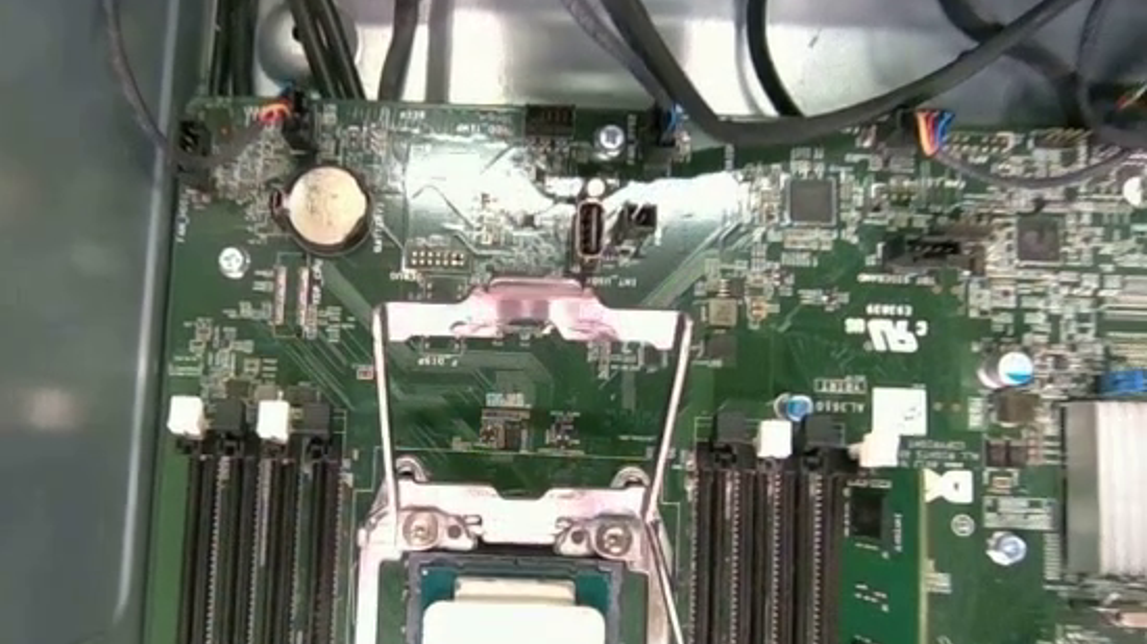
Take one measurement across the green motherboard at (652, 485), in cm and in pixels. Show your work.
True size: about 22.4 cm
Opposite edges: (158, 477), (1061, 493)
Size in pixels = sqrt((1061 - 158)^2 + (493 - 477)^2) = 903 px
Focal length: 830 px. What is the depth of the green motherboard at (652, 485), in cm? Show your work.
Distance from the camera = focal length * true size / size in pixels = 830 * 22.4 / 903 = 20.6 cm
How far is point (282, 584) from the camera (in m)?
0.199
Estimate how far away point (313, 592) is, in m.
0.199
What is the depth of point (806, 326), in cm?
20.8
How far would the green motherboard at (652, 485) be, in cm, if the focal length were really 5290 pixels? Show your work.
Distance from the camera = focal length * true size / size in pixels = 5290 * 22.4 / 903 = 131.2 cm
